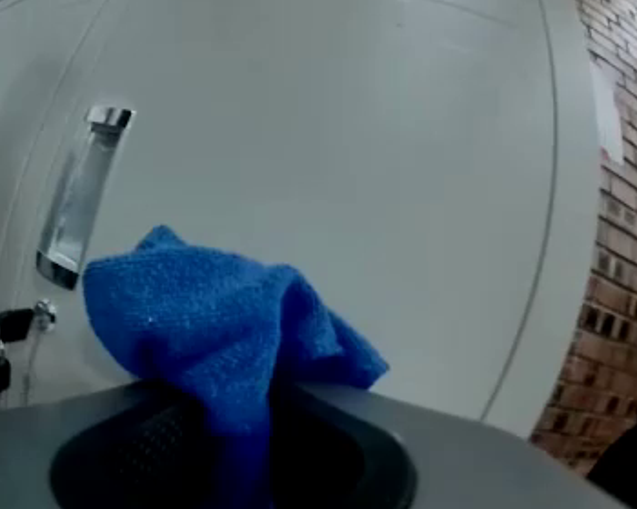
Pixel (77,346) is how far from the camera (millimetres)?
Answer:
106 millimetres
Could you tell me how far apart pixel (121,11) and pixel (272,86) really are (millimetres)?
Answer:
141 millimetres
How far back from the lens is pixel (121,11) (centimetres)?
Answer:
11.3 centimetres
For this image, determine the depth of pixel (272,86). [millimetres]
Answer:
110 millimetres
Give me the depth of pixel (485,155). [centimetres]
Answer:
10.8 centimetres
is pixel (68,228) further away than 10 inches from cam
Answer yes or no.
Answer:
no
